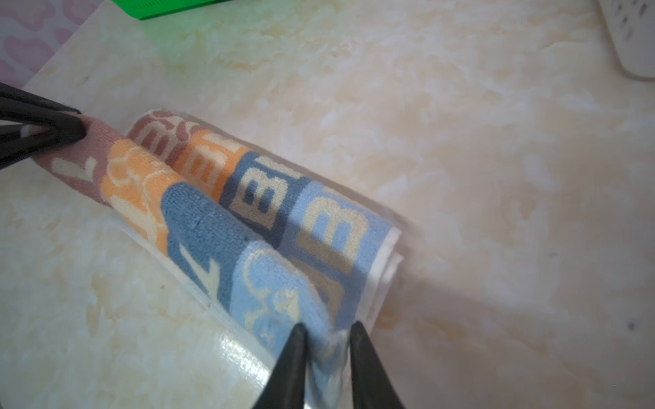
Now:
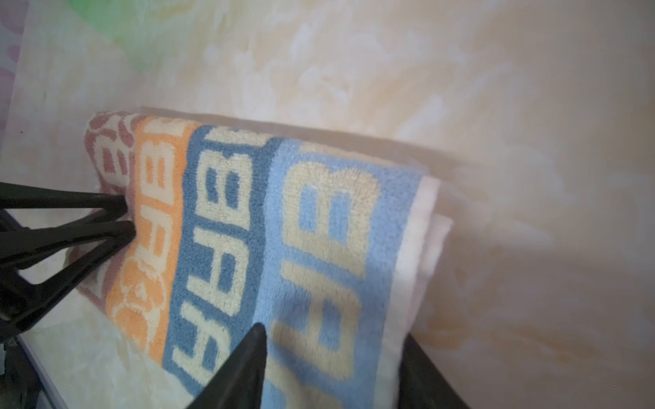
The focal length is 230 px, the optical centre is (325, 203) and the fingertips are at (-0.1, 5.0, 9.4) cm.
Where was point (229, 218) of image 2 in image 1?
[256, 218]
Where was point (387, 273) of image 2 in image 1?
[364, 274]
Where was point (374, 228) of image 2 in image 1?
[361, 247]
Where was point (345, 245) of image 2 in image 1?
[341, 254]
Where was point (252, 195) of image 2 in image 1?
[282, 207]
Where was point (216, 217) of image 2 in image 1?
[246, 215]
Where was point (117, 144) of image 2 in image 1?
[168, 132]
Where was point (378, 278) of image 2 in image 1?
[359, 276]
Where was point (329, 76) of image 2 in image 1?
[342, 144]
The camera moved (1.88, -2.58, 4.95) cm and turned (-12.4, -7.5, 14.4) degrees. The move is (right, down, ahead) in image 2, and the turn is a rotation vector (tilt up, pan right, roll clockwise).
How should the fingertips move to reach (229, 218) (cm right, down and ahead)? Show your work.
Same point in image 1: (256, 218)
Lens distortion: small
Without the rotation = (256, 218) rotated by (12.4, 7.5, -14.4) degrees = (287, 181)
Disparity in x = 287 - 229 = 58 px
Pixels from centre = 287 - 325 = -38 px
Depth = (focal length * move right - pixels from centre * move ahead) / disparity = (230 * 1.88 - (-38) * 4.95) / 58 = (432.4 - (-188.1)) / 58 = 620.5 / 58 = 10.7 cm
Right of the camera = (x - centre x) * depth / focal length = (229 - 325) * 10.7 / 230 = -4.5 cm
Down from the camera = (y - centre y) * depth / focal length = (218 - 203) * 10.7 / 230 = 0.7 cm
From the fingertips = (right, down, depth) - fingertips = (-4.5, 0.7, 10.7) - (-0.1, 5.0, 9.4) = (-4.4, -4.3, 1.3) cm
Would closing now pinch that exact spot? no
